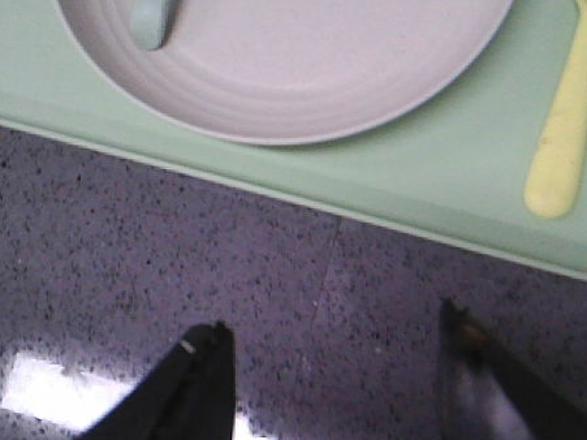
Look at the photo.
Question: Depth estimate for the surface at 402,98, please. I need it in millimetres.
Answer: About 282 millimetres from the camera.

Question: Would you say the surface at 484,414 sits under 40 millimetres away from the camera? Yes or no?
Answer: no

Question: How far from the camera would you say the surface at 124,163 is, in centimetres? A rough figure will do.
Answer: Roughly 31 centimetres from the viewpoint.

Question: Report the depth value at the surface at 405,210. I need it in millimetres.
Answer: Somewhere near 289 millimetres.

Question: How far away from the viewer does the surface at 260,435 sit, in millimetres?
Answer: It's about 279 millimetres away.

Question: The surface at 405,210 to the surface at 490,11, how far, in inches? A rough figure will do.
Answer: I'd say 4 inches.

